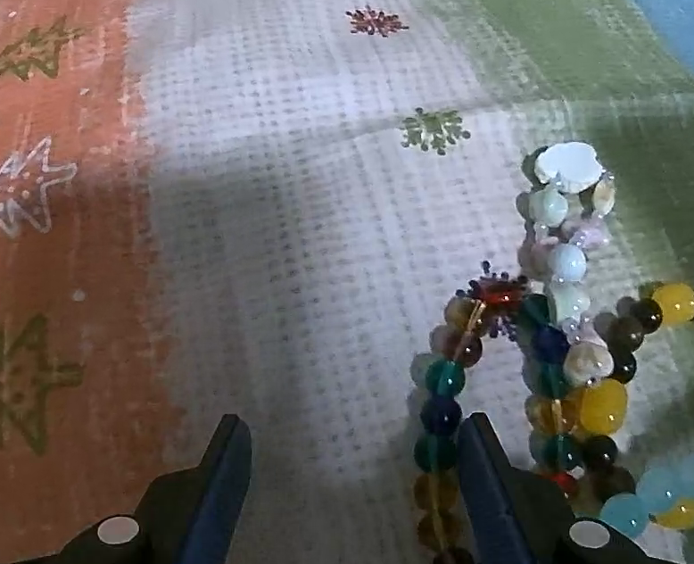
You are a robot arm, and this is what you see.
* **proximity winner the spot at pixel (20, 473) vs the spot at pixel (595, 54):** the spot at pixel (20, 473)
* **the spot at pixel (99, 12) farther than the spot at pixel (149, 163) by:** 3.3 centimeters
* **Distance (the spot at pixel (10, 67), the spot at pixel (99, 12)):** 4.3 centimeters
* **farther from viewpoint the spot at pixel (10, 67) vs the spot at pixel (70, 265):** the spot at pixel (10, 67)
* **the spot at pixel (420, 353) camera distance:** 13.4 centimeters
* **straight-line distance the spot at pixel (70, 265) to the spot at pixel (595, 54):** 20.3 centimeters
